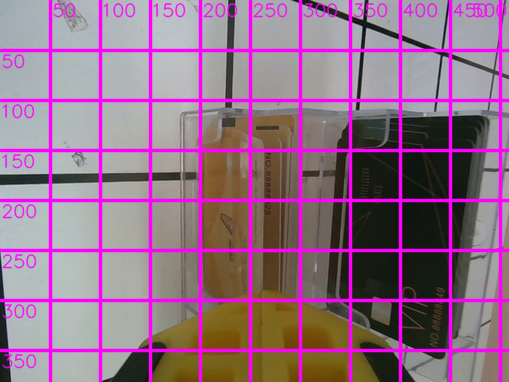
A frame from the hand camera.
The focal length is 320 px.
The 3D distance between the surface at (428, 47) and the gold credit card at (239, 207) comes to 22.3 cm.
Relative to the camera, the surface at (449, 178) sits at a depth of 11.2 cm.
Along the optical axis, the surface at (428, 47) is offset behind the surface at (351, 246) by 10.9 cm.
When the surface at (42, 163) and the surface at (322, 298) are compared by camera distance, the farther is the surface at (322, 298).
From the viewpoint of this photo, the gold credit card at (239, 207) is 13.5 cm away.
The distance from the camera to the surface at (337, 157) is 13.9 cm.
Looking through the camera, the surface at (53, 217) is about 12.9 cm away.
